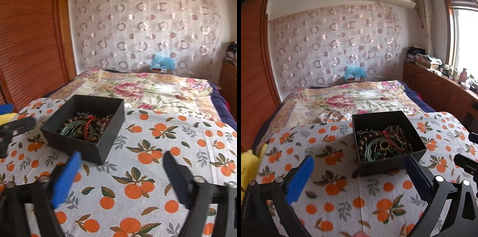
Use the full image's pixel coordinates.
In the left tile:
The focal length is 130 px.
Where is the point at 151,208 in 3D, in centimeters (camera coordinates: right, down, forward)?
(4.5, 12.7, 14.8)

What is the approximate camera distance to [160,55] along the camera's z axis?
1753 millimetres

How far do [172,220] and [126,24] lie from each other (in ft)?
6.95

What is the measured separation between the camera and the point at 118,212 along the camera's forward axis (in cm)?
14.7

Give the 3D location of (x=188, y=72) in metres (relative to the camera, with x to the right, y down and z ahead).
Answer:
(1.077, -0.711, 1.710)

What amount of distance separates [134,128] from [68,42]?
2232 millimetres

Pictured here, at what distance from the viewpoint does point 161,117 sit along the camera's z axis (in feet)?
0.97

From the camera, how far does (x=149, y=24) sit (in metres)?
1.48

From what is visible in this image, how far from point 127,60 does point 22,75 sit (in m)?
1.59

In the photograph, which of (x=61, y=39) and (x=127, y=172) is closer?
(x=127, y=172)

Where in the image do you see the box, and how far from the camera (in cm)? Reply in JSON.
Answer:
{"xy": [88, 149], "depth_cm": 19.0}

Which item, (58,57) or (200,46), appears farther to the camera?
(200,46)

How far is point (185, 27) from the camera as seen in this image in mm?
1330

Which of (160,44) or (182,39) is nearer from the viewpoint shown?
(182,39)

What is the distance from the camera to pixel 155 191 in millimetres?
168

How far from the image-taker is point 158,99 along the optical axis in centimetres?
91.7

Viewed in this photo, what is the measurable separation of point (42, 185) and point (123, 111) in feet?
0.73

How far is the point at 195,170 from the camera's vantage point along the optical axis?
0.18 m

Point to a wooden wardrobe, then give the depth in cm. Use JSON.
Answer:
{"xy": [23, 47], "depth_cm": 68.6}
